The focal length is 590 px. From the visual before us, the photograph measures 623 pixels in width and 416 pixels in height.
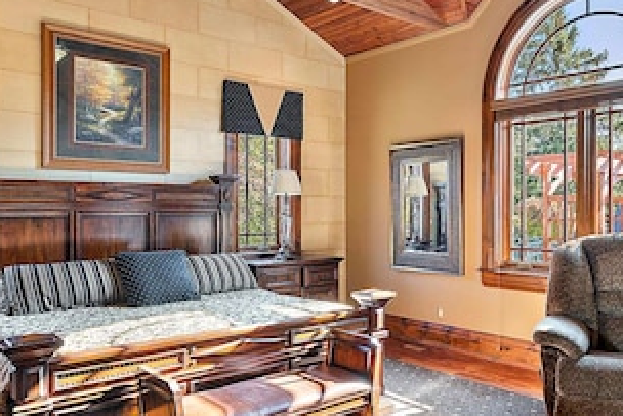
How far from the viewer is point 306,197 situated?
6.46 m

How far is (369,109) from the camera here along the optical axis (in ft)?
21.1

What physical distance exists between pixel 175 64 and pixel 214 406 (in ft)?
11.8

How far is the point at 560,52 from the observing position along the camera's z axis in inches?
183

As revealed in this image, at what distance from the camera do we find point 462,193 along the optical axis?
17.6 feet

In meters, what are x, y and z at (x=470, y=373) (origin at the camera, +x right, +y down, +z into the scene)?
(1.31, 1.36, 4.65)

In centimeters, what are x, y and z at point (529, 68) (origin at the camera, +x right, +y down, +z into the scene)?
(190, -121, 491)

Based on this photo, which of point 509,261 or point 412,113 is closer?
point 509,261

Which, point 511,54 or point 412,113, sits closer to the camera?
point 511,54

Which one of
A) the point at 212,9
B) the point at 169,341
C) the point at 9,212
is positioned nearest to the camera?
the point at 169,341

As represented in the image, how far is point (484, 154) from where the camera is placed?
513cm

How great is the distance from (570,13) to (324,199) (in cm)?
318

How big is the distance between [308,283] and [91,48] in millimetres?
2704

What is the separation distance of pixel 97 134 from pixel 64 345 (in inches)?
104

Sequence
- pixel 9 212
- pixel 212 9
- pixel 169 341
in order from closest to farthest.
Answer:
pixel 169 341, pixel 9 212, pixel 212 9

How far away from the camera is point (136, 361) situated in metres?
2.95

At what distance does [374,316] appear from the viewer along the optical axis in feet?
11.4

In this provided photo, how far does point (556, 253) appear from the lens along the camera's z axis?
3.73 m

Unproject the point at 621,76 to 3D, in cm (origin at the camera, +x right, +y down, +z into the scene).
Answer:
(235, -100, 417)

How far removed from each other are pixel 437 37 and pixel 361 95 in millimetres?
1150

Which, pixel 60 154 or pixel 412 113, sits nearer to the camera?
pixel 60 154

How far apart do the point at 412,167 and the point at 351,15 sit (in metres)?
1.62

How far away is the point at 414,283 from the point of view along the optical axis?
5.90m
